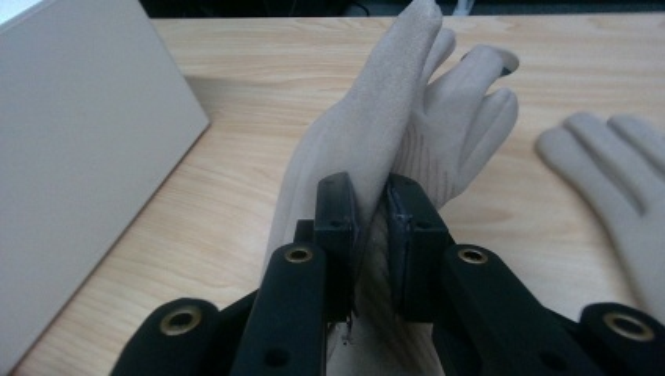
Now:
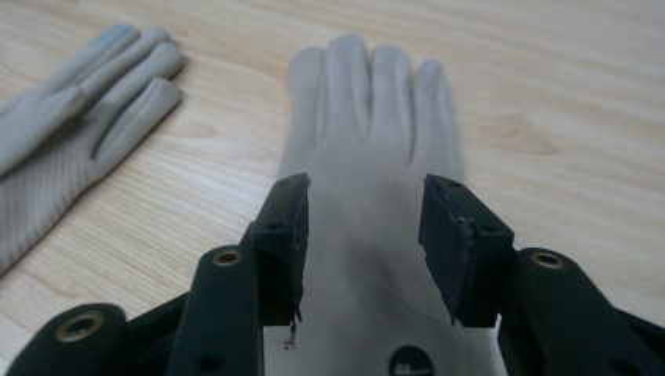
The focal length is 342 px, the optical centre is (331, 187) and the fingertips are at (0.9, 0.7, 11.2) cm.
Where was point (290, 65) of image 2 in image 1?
[537, 146]
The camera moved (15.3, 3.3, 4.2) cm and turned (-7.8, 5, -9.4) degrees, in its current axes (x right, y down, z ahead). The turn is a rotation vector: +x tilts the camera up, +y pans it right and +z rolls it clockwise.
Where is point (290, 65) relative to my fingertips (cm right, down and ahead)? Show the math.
Match in image 1: (537, 146)
Lens distortion: small
With the camera's turn undone = (537, 146) rotated by (7.8, -5, 9.4) degrees = (509, 132)
Parallax in x = 509 − 290 = 219 px
Pixels from centre = 509 − 331 = 178 px
Depth = (focal length × move right − pixels from centre × move ahead) ÷ parallax = (342 × 15.3 − 178 × 4.2) ÷ 219 = (5232.6 − 747.6) ÷ 219 = 4485 ÷ 219 = 20.5 cm
Right of the camera = (x − centre x) × depth ÷ focal length = (290 − 331) × 20.5 ÷ 342 = -2.5 cm
Down from the camera = (y − centre y) × depth ÷ focal length = (65 − 187) × 20.5 ÷ 342 = -7.3 cm
From the fingertips = (right, down, depth) − fingertips = (-2.5, -7.3, 20.5) − (0.9, 0.7, 11.2) = (-3.4, -8.0, 9.3) cm
Between the fingers? no
